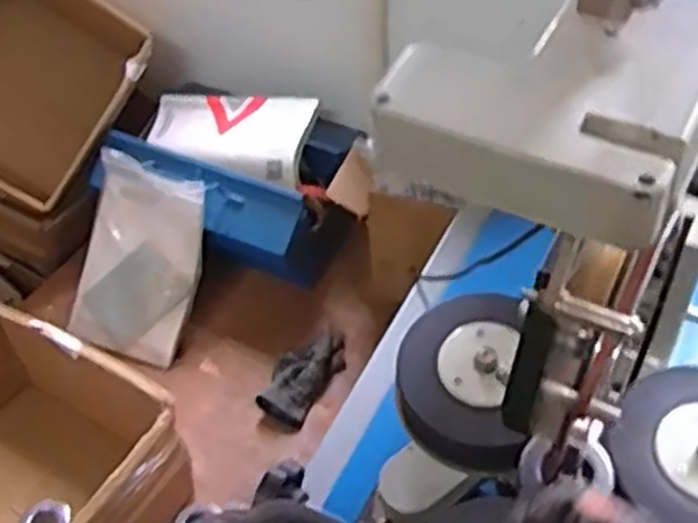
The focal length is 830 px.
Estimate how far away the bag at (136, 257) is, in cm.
121.7
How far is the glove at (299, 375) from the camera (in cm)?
115.8
